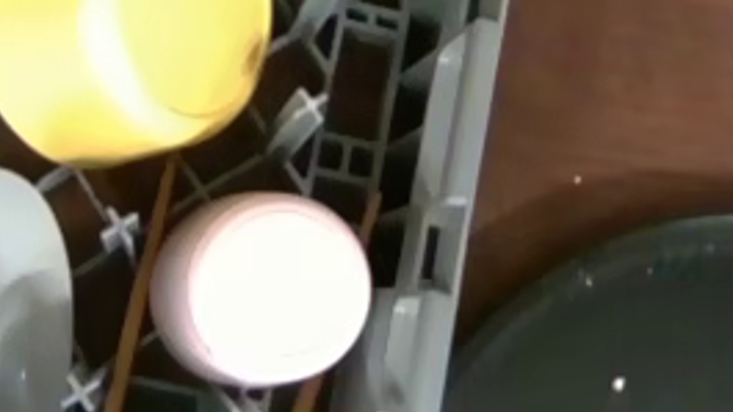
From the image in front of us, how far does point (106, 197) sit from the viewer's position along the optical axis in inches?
14.42

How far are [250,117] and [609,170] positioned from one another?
172mm

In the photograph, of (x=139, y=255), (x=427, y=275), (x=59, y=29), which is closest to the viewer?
(x=59, y=29)

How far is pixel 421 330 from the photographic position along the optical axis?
0.988ft

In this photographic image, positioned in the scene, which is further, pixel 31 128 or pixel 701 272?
pixel 701 272

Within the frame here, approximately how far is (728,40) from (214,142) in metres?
0.26

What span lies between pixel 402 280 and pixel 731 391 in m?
0.19

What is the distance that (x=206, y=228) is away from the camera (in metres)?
0.28

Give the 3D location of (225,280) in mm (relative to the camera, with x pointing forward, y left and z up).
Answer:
(274, 44, -23)

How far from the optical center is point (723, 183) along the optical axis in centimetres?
44.9

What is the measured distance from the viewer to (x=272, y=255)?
278mm

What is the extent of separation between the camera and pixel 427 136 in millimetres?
343

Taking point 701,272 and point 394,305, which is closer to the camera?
point 394,305

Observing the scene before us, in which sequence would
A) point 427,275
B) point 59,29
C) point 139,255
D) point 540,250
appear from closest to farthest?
point 59,29, point 427,275, point 139,255, point 540,250

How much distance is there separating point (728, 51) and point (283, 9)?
22.5 centimetres

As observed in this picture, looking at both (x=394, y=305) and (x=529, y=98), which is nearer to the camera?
(x=394, y=305)

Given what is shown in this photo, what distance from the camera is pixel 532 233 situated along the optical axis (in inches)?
16.58

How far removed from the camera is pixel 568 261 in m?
0.41

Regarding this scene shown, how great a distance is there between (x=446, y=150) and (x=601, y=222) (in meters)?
0.14

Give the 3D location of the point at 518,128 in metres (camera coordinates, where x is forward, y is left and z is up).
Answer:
(0.427, -0.069, 0.036)

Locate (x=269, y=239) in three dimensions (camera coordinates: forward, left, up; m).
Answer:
(0.279, 0.031, -0.010)

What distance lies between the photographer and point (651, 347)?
0.42 metres

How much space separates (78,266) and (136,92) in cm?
11.2
